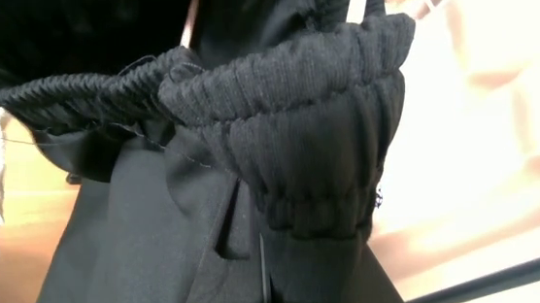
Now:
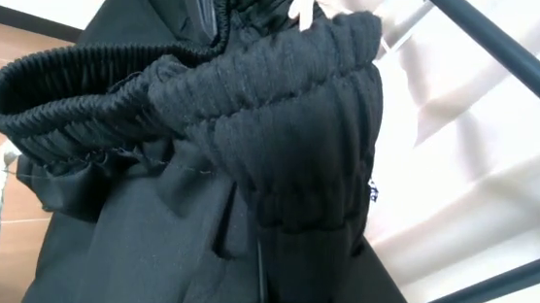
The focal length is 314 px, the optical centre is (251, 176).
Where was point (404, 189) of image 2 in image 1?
[438, 165]
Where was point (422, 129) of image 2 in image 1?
[463, 99]
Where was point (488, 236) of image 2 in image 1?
[533, 216]
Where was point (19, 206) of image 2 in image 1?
[43, 177]
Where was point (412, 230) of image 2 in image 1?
[444, 209]
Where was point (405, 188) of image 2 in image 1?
[439, 164]
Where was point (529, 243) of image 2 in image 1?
out of view
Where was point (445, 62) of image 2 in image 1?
[495, 23]
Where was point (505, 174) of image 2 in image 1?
out of view
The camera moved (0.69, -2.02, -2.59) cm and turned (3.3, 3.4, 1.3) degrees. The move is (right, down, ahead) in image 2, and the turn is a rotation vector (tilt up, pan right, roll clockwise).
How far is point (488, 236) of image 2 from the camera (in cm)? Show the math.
In image 1: (533, 216)
Lens distortion: too large to triangulate
Depth ≈ 48.7 cm
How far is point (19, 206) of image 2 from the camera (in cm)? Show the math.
In image 1: (43, 177)
Lens distortion: small
Without the rotation = (43, 177) rotated by (-3.3, -3.4, -1.3) degrees = (15, 201)
Parallax in y = 201 − 206 = -5 px, too small to triangulate
Depth ≈ 108.4 cm
